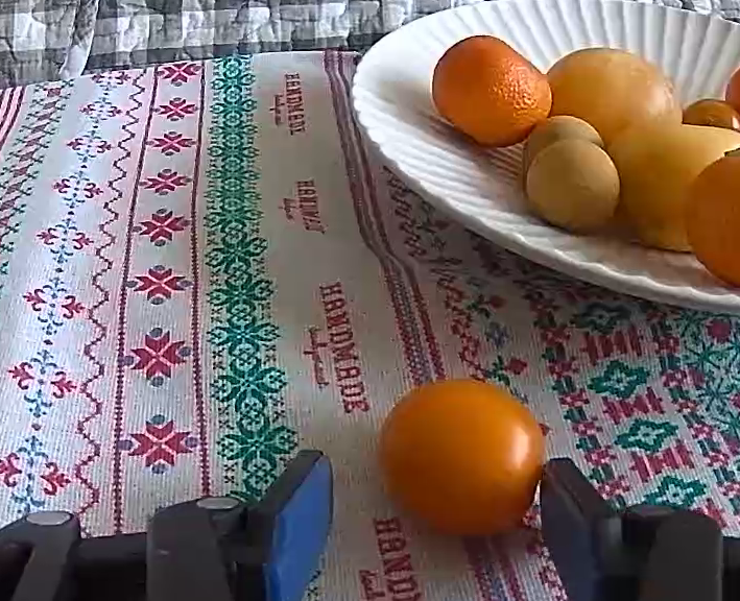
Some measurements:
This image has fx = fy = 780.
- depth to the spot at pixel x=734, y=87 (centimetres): 26
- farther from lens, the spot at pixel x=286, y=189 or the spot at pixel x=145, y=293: spot at pixel x=286, y=189
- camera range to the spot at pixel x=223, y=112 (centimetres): 31
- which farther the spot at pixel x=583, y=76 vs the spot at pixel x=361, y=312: spot at pixel x=583, y=76
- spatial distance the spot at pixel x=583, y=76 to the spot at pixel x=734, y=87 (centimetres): 7
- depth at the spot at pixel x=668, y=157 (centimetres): 20
